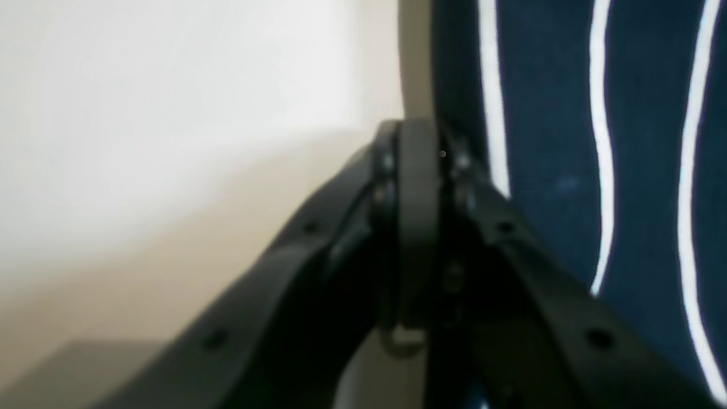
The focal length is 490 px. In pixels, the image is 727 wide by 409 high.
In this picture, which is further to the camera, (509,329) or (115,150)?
(115,150)

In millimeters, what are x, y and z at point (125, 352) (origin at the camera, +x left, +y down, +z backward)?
(51, 31, -113)

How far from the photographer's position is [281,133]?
113 millimetres

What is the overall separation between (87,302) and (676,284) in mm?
151

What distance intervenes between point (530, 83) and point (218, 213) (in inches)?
3.21

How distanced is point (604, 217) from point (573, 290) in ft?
0.229

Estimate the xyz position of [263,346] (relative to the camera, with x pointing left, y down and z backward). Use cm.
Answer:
(1.2, 1.8, -6.5)

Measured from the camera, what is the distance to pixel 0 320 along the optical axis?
111mm

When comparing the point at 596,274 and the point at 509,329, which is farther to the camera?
the point at 596,274

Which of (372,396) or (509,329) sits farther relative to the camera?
(372,396)

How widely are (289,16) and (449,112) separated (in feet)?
0.141

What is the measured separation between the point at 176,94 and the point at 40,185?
33 millimetres

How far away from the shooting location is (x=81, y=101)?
0.106 metres

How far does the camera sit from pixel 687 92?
12.7 cm

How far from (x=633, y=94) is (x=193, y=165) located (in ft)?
0.370

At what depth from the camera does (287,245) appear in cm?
8.3

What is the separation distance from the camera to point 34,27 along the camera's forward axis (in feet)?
0.342

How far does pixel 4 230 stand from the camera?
0.109 metres

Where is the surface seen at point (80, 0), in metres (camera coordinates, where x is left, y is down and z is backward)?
(0.058, -0.042, -0.105)

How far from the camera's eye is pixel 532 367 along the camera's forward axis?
0.069m

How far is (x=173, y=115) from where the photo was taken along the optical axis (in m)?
0.108
